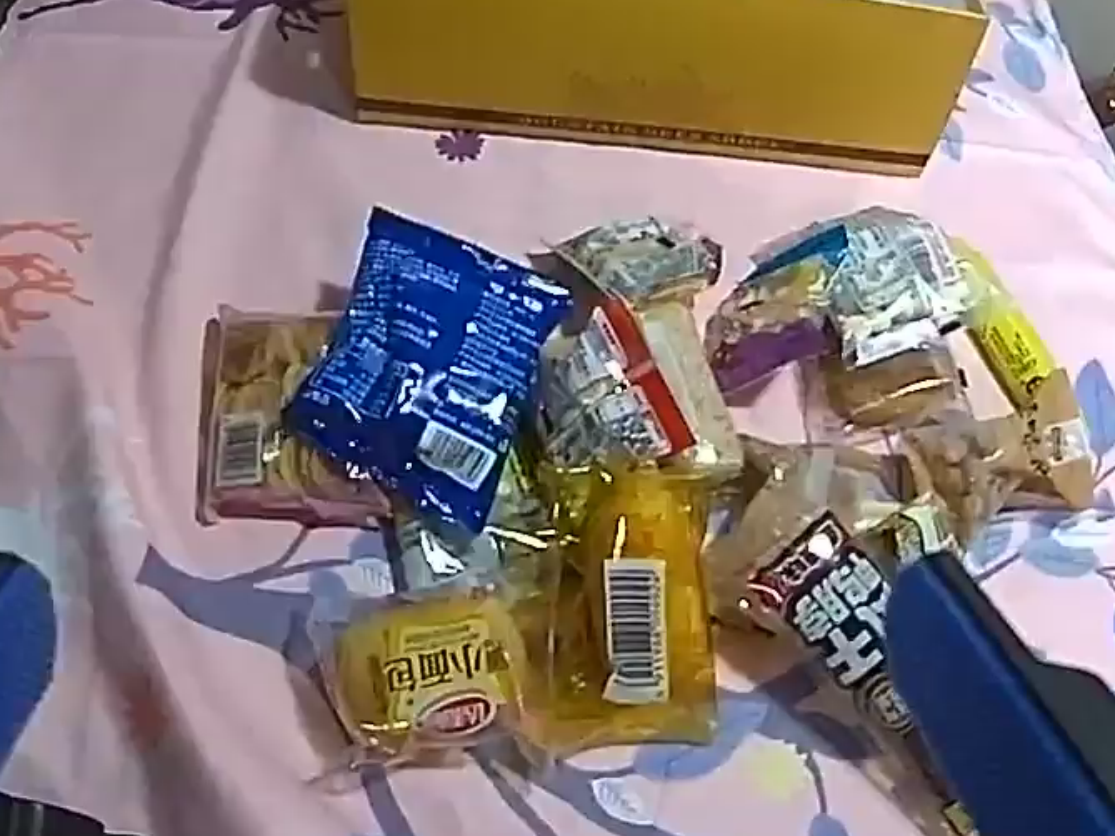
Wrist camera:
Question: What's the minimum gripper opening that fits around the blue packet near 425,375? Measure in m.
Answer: 0.085 meters.

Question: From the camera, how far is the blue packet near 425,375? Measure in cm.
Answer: 40.8 centimeters.

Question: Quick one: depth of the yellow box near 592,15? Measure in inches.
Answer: 19.2 inches.

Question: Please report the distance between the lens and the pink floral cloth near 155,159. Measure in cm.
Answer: 55.1 centimeters.

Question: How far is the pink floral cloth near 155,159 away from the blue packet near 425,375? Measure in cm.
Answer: 23.6 centimeters.

